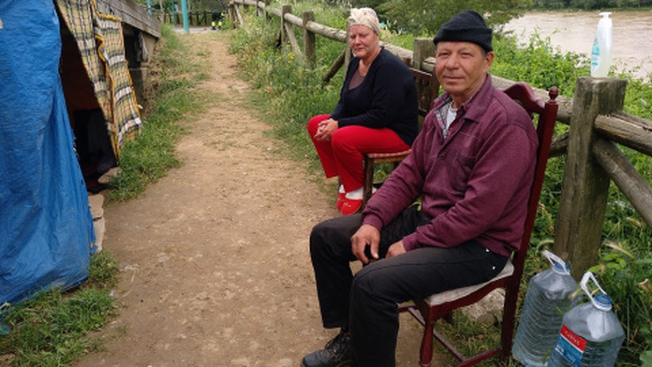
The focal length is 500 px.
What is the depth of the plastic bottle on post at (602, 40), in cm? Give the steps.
Edge pixels: (604, 11), (599, 77)
Actual span ≈ 34.3 cm
Apparent span = sqrt((604 - 599)^2 + (77 - 11)^2) = 66 px
Depth = focal length * actual span / apparent span = 500 * 34.3 / 66 = 259.8 cm
